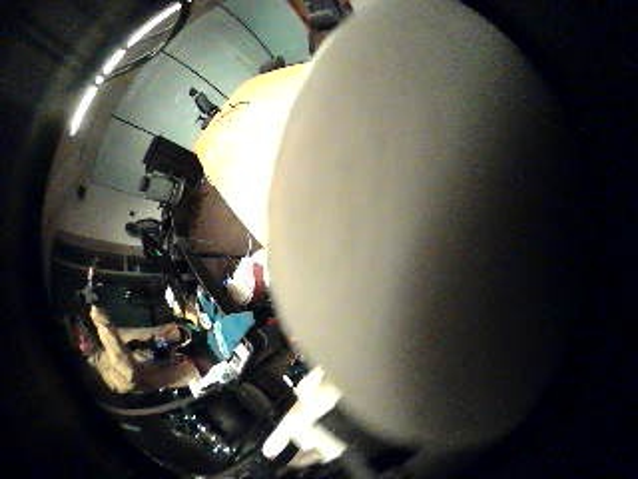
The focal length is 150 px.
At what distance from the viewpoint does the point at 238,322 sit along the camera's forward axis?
0.515m

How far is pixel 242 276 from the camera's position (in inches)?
47.93

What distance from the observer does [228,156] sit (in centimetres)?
90.2

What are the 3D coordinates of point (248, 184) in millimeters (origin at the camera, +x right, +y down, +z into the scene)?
(-366, -272, 748)

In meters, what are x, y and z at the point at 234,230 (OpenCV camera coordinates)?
(-1.160, -0.063, 1.976)

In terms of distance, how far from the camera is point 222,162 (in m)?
0.922

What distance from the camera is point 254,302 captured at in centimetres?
113.8

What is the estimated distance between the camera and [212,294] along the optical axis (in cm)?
58.1

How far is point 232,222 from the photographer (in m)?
2.026

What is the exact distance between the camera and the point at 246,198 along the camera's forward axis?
28.95 inches

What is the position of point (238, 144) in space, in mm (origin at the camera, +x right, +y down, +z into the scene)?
(-543, -632, 878)

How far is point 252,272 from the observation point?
3.852 ft

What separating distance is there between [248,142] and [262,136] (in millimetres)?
123
